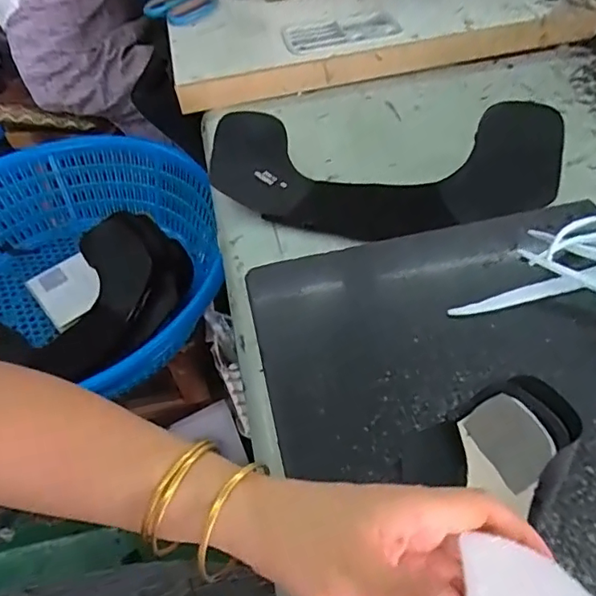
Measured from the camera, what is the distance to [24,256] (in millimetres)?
937

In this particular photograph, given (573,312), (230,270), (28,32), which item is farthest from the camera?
(28,32)

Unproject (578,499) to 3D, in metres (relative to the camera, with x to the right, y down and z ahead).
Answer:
(0.154, 0.110, 0.292)

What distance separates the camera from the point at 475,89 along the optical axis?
0.645m

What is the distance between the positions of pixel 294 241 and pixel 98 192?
0.627m

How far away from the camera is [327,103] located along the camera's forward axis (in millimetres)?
659

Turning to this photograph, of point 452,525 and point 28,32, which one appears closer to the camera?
point 452,525

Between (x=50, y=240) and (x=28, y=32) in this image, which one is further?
(x=28, y=32)

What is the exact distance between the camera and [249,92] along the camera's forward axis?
65.4 cm

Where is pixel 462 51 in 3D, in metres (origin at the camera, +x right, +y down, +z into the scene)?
(0.210, -0.315, 0.679)

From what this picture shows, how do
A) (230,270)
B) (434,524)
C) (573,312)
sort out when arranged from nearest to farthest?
(434,524)
(573,312)
(230,270)

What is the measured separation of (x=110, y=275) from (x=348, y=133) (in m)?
0.374

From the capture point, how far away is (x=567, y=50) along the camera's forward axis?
0.704 meters

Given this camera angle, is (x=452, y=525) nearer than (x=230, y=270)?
Yes

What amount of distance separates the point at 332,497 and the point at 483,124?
15.53 inches

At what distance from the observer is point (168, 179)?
0.911 m

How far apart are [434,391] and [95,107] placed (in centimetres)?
101.3

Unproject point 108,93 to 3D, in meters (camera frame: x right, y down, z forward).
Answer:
(-0.379, -0.408, 1.062)

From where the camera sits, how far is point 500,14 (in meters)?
0.686

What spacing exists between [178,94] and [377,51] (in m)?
0.252

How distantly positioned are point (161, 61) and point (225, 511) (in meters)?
0.696

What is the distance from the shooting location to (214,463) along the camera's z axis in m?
0.259

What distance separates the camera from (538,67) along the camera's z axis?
2.268ft
